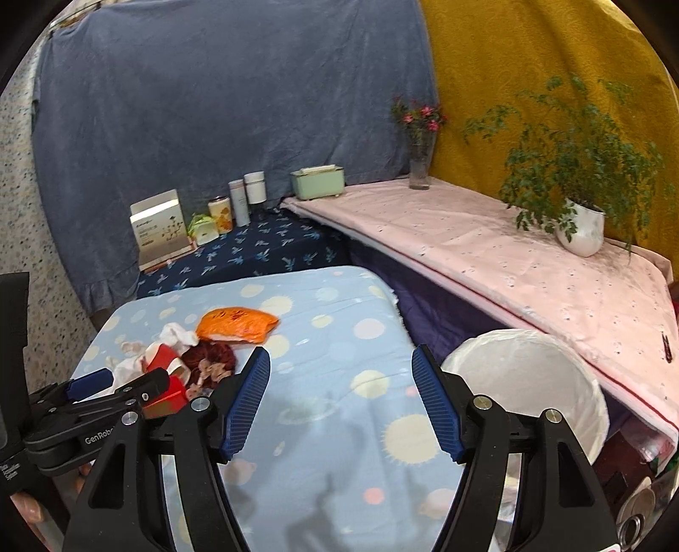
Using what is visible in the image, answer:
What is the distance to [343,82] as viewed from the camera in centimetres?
88.8

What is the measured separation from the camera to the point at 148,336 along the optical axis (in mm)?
412

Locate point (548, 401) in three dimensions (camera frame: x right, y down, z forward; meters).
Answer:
(0.344, 0.194, 0.304)

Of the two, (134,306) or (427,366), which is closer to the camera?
(427,366)

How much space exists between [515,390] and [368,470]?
0.318 metres

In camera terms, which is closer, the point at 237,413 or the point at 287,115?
the point at 237,413

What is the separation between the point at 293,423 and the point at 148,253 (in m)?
0.856

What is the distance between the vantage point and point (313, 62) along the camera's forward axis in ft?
2.610

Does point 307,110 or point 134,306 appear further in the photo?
point 307,110

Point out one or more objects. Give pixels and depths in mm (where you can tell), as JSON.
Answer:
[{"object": "pink-covered shelf", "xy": [487, 254], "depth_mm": 517}, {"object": "white-lined bin", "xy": [526, 382], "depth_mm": 344}, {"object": "flower vase", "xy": [419, 169], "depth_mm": 1064}, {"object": "green box", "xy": [318, 184], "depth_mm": 945}, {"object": "potted plant", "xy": [582, 229]}]

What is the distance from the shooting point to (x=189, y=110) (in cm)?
68.3

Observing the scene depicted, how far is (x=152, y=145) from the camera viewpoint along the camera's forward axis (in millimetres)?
674

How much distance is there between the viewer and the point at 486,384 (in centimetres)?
37.8

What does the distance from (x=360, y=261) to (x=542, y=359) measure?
2.308 ft

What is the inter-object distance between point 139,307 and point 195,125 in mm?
686

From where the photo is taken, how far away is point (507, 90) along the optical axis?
2.009ft

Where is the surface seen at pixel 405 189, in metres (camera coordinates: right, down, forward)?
(0.286, -0.433, 1.109)

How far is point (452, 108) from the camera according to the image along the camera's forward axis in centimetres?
86.4
